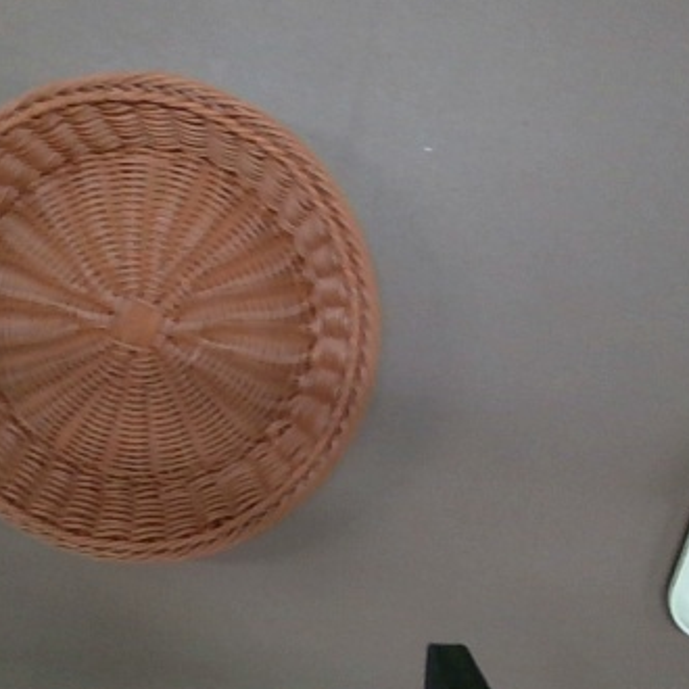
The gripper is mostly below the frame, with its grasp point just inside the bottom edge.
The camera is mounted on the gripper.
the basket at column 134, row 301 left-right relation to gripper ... left
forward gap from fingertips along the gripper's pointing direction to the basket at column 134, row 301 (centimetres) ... 37
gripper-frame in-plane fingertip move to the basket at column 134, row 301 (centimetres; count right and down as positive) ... -6, -5
